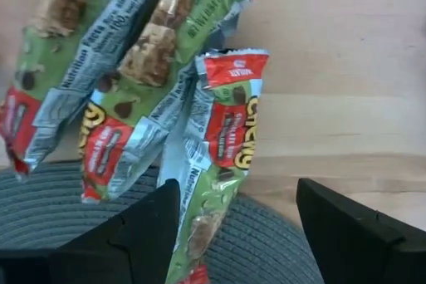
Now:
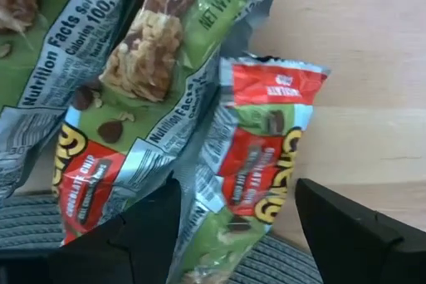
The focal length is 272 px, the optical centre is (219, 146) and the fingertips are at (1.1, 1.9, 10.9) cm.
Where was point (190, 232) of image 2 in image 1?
[191, 189]
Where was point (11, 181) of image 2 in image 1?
[46, 146]
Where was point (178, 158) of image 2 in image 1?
[171, 133]
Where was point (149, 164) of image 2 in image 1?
[150, 135]
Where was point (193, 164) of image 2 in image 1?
[180, 140]
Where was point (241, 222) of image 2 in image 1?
[226, 171]
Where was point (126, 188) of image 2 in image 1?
[133, 154]
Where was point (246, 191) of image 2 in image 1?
[227, 148]
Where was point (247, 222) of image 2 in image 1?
[231, 170]
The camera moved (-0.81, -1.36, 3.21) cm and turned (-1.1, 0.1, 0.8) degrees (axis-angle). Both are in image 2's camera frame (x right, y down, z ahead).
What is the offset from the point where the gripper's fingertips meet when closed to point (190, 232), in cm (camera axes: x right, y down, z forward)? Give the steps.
Same point in image 1: (191, 189)
Lens distortion: small
Without the rotation = (191, 189) rotated by (1.1, -0.1, -0.8) degrees = (191, 184)
Disparity in y = 184 - 232 = -48 px
Pixels from centre = 184 - 146 = 38 px
Depth = (focal length * move down - pixels from centre * move ahead) / disparity = (272 * (-1.36) - 38 * 3.21) / (-48) = (-369.92 - 121.98) / (-48) = -491.9 / (-48) = 10.2 cm
Right of the camera = (x - centre x) * depth / focal length = (190 - 219) * 10.2 / 272 = -1.1 cm
Down from the camera = (y - centre y) * depth / focal length = (232 - 146) * 10.2 / 272 = 3.2 cm
Offset = (right, down, depth) - fingertips = (-1.1, 3.2, 10.2) - (1.1, 1.9, 10.9) = (-2.2, 1.3, -0.7) cm
Would closing now pinch that exact spot? maybe
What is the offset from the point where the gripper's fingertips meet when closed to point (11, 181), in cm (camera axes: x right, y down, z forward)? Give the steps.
Same point in image 1: (46, 146)
Lens distortion: small
Without the rotation = (46, 146) rotated by (1.1, -0.1, -0.8) degrees = (45, 143)
Disparity in y = 143 - 181 = -38 px
Pixels from centre = 143 - 146 = -3 px
Depth = (focal length * move down - pixels from centre * move ahead) / disparity = (272 * (-1.36) - (-3) * 3.21) / (-38) = (-369.92 - (-9.63)) / (-38) = -360.29 / (-38) = 9.5 cm
Right of the camera = (x - centre x) * depth / focal length = (11 - 219) * 9.5 / 272 = -7.3 cm
Down from the camera = (y - centre y) * depth / focal length = (181 - 146) * 9.5 / 272 = 1.2 cm
Offset = (right, down, depth) - fingertips = (-7.3, 1.2, 9.5) - (1.1, 1.9, 10.9) = (-8.4, -0.7, -1.4) cm
Would closing now pinch that exact spot? no
